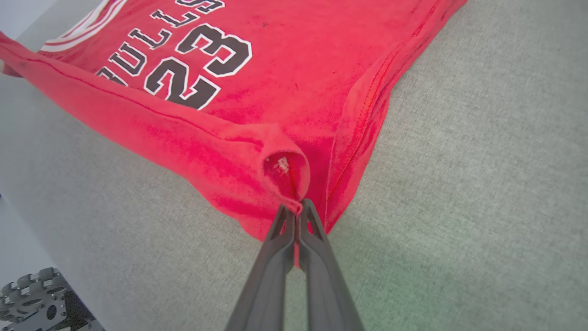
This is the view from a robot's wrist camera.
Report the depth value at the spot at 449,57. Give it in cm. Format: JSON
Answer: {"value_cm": 17.0}
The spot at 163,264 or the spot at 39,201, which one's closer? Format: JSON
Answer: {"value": "spot at 163,264"}
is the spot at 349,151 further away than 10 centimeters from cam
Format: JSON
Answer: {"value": true}
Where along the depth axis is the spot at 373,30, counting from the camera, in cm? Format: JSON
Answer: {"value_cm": 18.7}
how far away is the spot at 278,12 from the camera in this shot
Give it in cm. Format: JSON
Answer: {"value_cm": 21.6}
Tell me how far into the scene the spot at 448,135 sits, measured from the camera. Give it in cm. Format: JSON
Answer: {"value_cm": 14.7}
